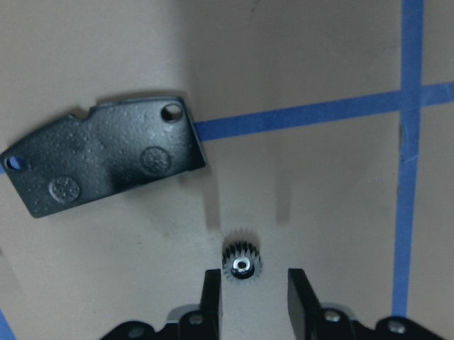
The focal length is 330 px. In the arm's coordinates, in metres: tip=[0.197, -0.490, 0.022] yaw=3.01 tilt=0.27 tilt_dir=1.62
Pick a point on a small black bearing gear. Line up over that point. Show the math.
Small black bearing gear: at (241, 264)
Where the gripper would land: (248, 257)
Gap right in the picture ≈ -0.003 m
Gap up in the picture ≈ -0.005 m
Picture right, in the arm's axes = (cos(yaw), sin(yaw)) = (cos(3.01), sin(3.01)) = (-0.991, 0.131)
Picture up, in the arm's axes = (-sin(yaw), cos(yaw)) = (-0.131, -0.991)
Move = gap right * picture right + gap up * picture up = -0.003 * (-0.991, 0.131) + (-0.005) * (-0.131, -0.991) = (0.004, 0.005) m
Target = tip + move = (0.197, -0.490) + (0.004, 0.005) = (0.201, -0.485) m
Length of the move = sqrt(0.004^2 + 0.005^2) = 0.006 m
Lined up already (within 0.02 m)? 0.006 < 0.02, so yes
